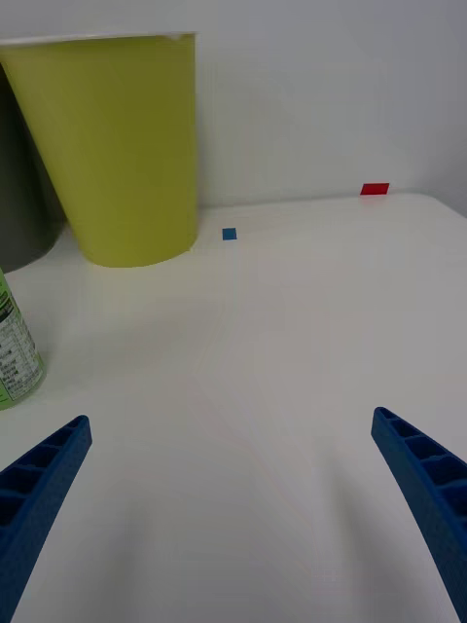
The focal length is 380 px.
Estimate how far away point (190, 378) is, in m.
0.305
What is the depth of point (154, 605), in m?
0.182
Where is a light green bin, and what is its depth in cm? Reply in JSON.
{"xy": [117, 147], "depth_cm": 37.2}
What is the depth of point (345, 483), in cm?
22.8
